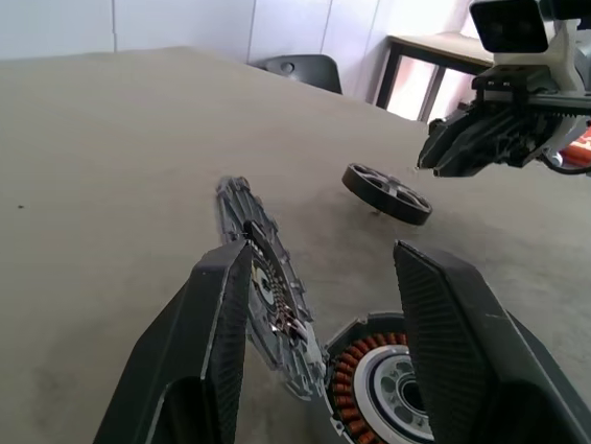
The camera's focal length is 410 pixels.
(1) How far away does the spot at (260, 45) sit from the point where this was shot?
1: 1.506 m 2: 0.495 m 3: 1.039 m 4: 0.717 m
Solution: 3
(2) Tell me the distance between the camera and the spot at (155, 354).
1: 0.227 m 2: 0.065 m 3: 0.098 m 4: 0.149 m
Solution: 2
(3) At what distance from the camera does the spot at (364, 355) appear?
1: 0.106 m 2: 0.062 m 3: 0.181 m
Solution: 3
